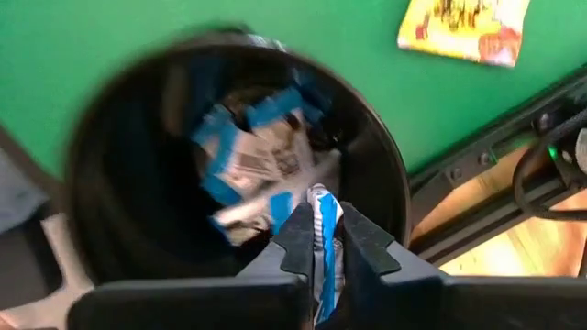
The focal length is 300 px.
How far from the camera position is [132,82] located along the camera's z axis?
0.12 metres

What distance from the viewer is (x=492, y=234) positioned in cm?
23.2

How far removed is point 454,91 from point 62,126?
1.010 feet

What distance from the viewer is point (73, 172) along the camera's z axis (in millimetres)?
121

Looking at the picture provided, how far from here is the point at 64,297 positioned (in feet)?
1.96

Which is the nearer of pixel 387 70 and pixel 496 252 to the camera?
pixel 387 70

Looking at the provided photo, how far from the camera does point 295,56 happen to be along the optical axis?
0.11 meters

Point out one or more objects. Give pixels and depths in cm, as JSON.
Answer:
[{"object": "white-and-blue bar", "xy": [323, 215], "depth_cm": 9.0}, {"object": "black bucket", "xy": [119, 137], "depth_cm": 13.8}]

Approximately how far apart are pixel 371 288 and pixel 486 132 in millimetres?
204

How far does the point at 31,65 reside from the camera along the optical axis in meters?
0.23

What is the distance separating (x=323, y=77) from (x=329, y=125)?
0.323 ft

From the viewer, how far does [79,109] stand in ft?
0.77

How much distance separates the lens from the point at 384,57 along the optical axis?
0.702 ft

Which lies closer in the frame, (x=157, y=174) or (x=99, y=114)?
(x=99, y=114)

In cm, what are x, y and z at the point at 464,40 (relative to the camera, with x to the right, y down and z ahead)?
(11.5, -8.6, 20.4)

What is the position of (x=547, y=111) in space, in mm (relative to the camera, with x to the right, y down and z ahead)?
(167, -36, 198)

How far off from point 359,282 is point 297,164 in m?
0.13

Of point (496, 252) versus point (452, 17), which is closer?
point (452, 17)
